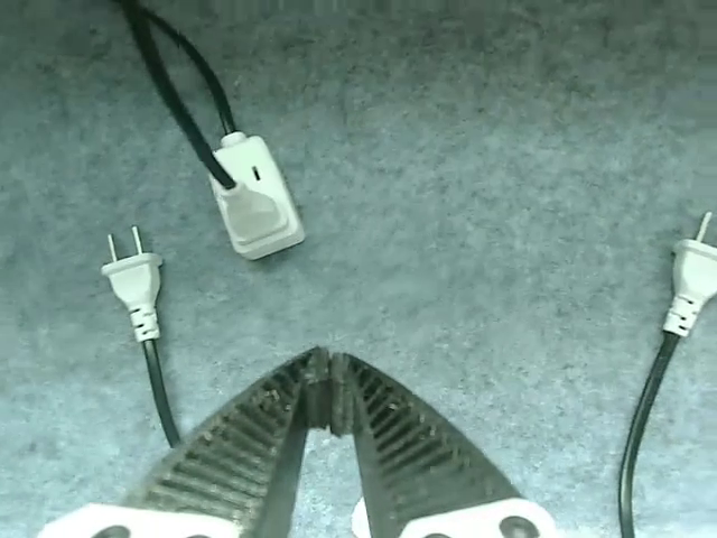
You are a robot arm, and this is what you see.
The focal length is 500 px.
Input: From the surface at [47, 423], how far is the surface at [594, 442] (cm)?
Output: 24.5 cm
Input: From the surface at [307, 251], how far is the surface at [383, 395] (cm)?
Output: 13.5 cm
Input: From the surface at [504, 238], how far is the surface at [148, 204] (cm)?
Output: 17.0 cm
Input: Work out whether the surface at [383, 395] or the surface at [307, 251] is the more distant one.
Output: the surface at [307, 251]
Input: How much deeper does the surface at [148, 204] sit in the image than the surface at [594, 442] (cm)?
Output: 3.2 cm
Input: whats closer to the camera the surface at [47, 423] or the surface at [424, 445]
Output: the surface at [424, 445]
